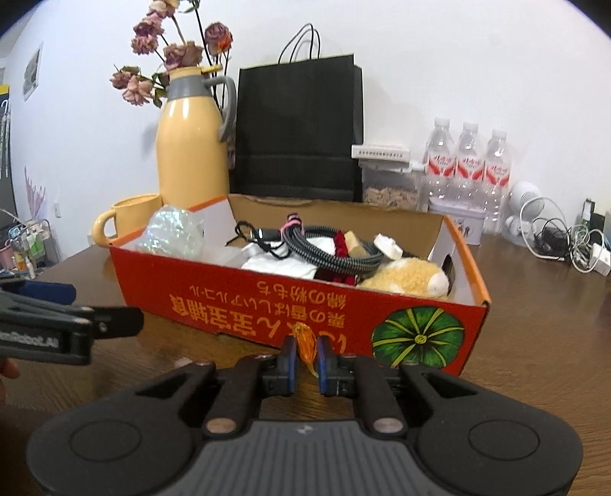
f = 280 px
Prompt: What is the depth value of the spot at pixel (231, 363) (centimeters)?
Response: I'd estimate 20.0 cm.

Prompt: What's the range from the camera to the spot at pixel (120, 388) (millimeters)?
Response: It's roughly 167 mm from the lens.

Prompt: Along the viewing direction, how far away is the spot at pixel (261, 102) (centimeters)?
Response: The spot at pixel (261, 102) sits about 49.4 cm away.

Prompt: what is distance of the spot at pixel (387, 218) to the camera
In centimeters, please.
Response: It's 35.9 cm away.

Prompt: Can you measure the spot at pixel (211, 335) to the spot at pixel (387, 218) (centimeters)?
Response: roughly 26.1 cm

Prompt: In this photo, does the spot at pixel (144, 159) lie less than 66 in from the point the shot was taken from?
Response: Yes

